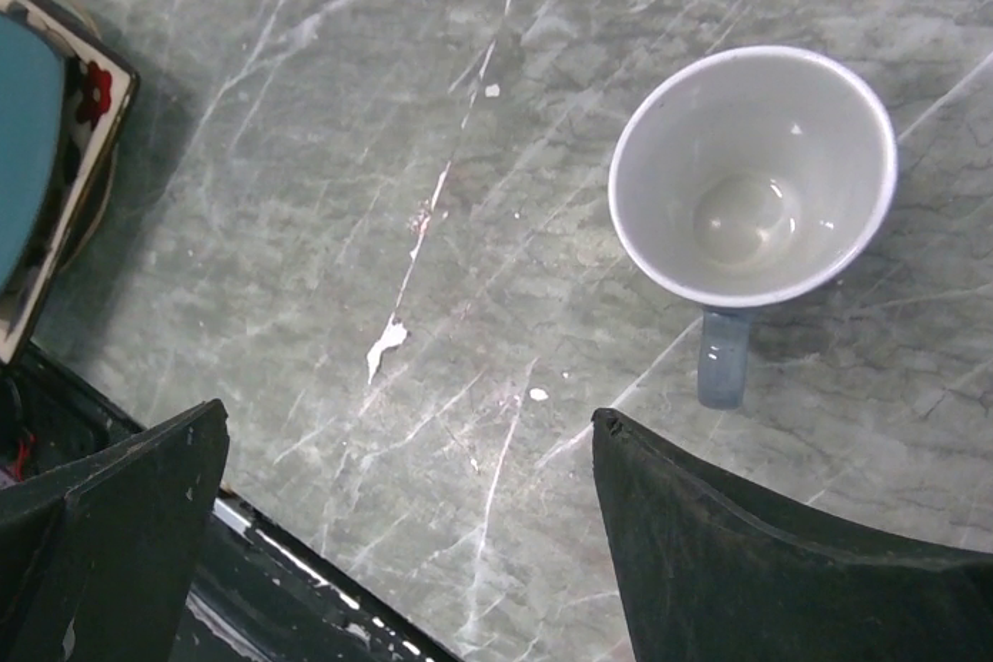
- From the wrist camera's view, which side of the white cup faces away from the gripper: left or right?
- Right
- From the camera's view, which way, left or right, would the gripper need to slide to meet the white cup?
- Right
